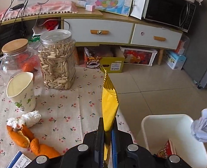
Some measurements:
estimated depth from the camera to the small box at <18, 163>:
18.2 cm
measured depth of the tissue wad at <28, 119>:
24.9 cm
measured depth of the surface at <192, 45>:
103.2 cm
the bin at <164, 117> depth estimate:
40.6 cm
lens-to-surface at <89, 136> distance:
9.2 cm
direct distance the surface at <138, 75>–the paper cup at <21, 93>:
91.1 cm
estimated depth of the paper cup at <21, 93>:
24.7 cm
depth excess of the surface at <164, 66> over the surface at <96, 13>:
42.7 cm
